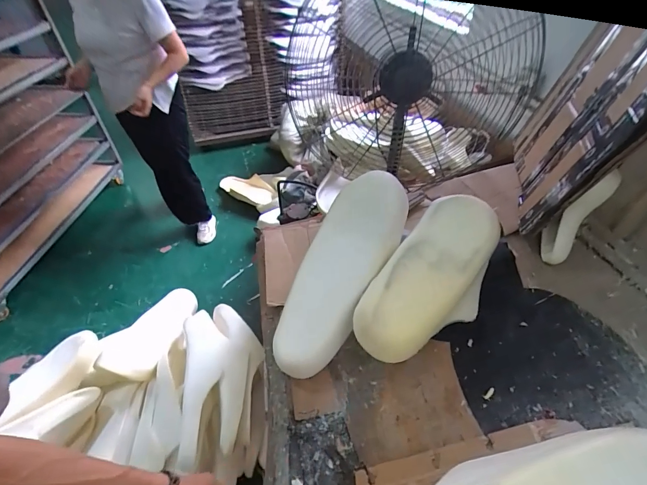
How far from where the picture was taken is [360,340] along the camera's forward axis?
24.92 inches

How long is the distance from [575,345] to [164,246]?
1977 mm

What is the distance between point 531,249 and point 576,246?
0.457 feet

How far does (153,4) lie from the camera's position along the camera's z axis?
1.332 m

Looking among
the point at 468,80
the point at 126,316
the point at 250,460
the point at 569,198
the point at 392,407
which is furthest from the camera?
the point at 126,316

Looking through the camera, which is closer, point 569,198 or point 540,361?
point 540,361

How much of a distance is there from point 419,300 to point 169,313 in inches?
40.16

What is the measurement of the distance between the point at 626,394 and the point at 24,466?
0.900m

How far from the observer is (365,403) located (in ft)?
2.126

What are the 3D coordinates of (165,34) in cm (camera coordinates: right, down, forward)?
(-64.5, -85.1, 141.1)

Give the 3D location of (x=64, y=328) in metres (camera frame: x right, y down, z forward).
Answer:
(-1.284, 0.428, 1.718)

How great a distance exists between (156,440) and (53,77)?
2265 millimetres

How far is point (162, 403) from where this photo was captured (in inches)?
42.14

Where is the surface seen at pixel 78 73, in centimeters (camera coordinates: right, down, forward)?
(-105.3, -72.8, 148.7)

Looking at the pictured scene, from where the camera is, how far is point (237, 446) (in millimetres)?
1026

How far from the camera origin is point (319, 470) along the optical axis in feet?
1.924

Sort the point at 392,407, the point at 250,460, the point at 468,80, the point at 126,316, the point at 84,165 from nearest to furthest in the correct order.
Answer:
the point at 392,407, the point at 468,80, the point at 250,460, the point at 126,316, the point at 84,165

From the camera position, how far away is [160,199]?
2118 millimetres

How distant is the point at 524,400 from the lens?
0.629 metres

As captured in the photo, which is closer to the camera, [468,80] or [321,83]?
[468,80]

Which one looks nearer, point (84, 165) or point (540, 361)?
point (540, 361)

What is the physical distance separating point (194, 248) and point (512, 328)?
178.6cm

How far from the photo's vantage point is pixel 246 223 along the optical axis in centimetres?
215.3
